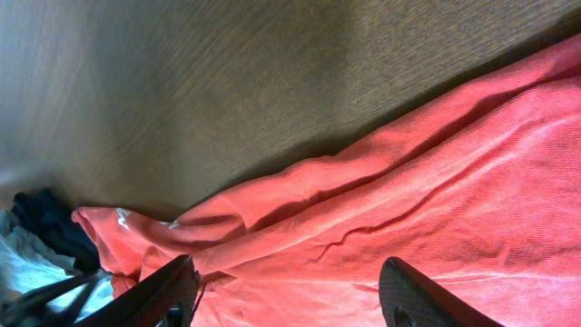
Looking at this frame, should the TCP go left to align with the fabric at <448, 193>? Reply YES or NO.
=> NO
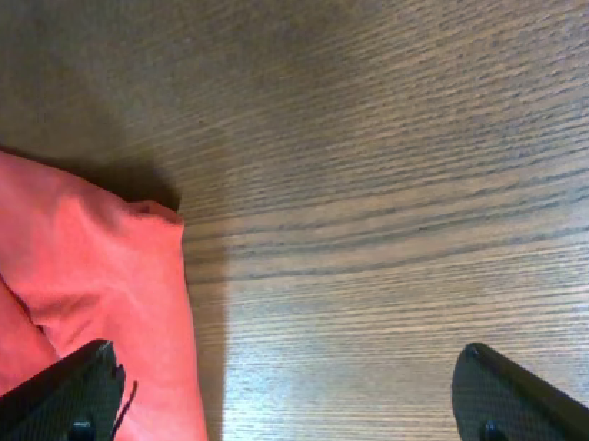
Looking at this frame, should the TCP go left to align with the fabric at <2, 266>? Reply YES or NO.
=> YES
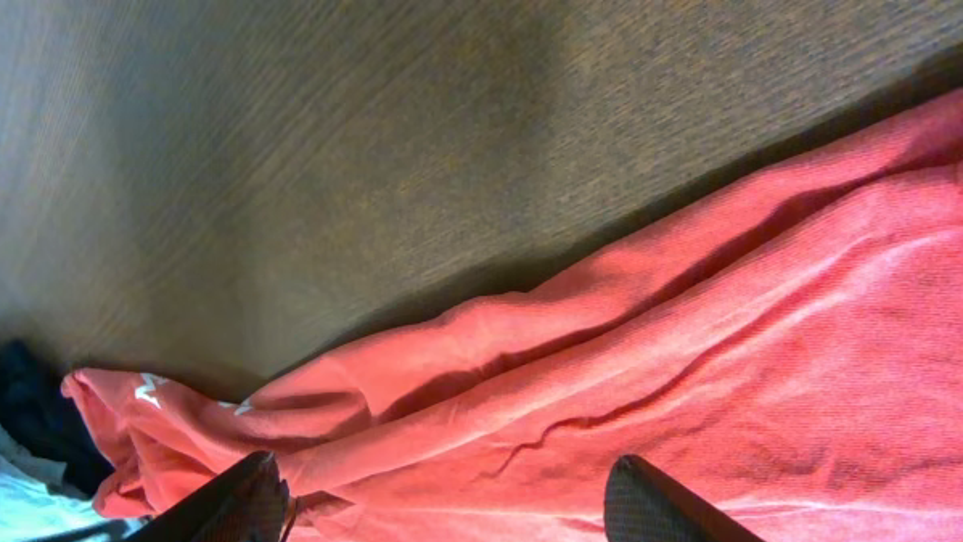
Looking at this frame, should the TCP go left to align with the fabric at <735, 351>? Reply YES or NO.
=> NO
